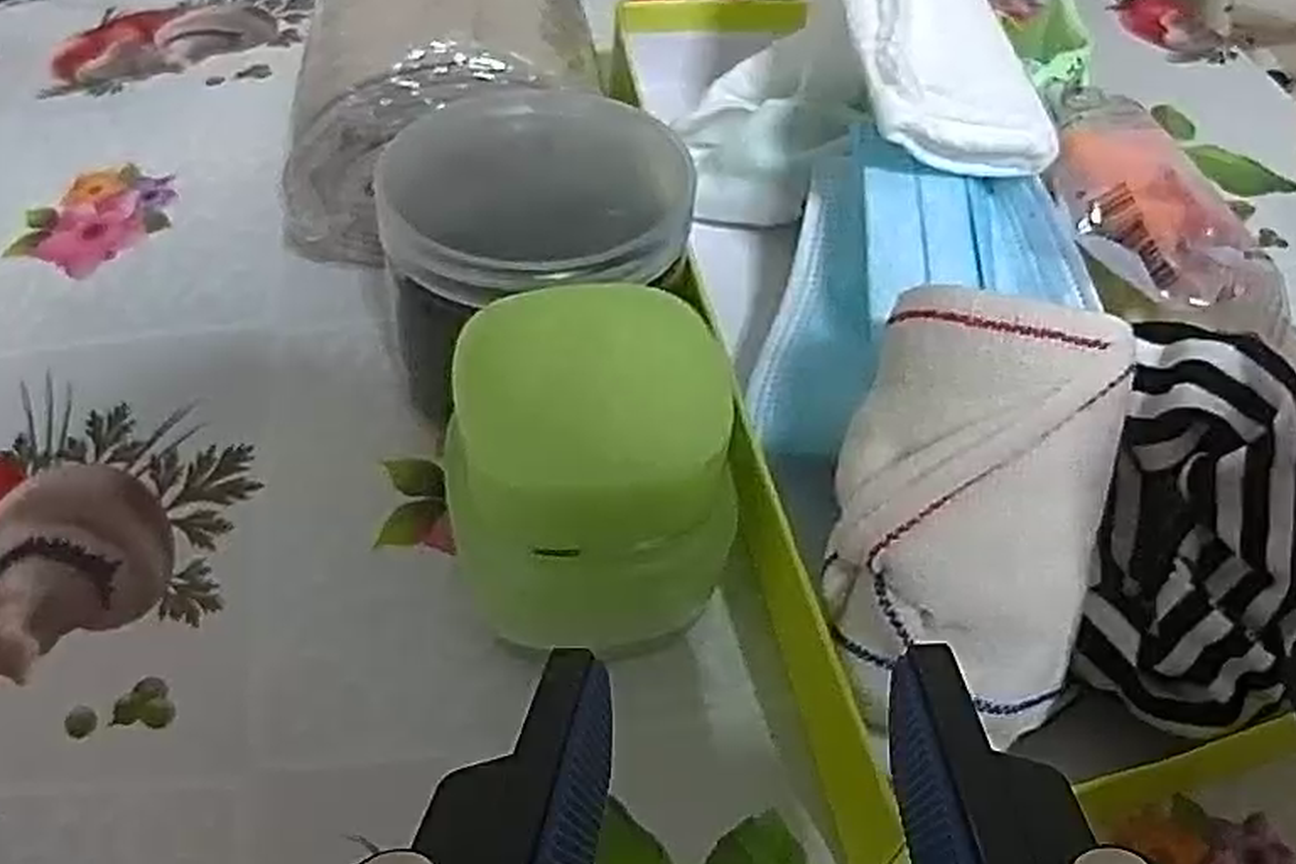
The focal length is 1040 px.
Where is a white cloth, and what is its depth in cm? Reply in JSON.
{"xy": [974, 469], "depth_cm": 16.2}
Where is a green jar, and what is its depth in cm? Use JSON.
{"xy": [589, 485], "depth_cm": 16.3}
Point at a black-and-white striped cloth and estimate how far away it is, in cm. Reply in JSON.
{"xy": [1246, 523], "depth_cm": 17.7}
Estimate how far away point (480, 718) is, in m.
0.19
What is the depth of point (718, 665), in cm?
20.9
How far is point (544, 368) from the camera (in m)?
0.18
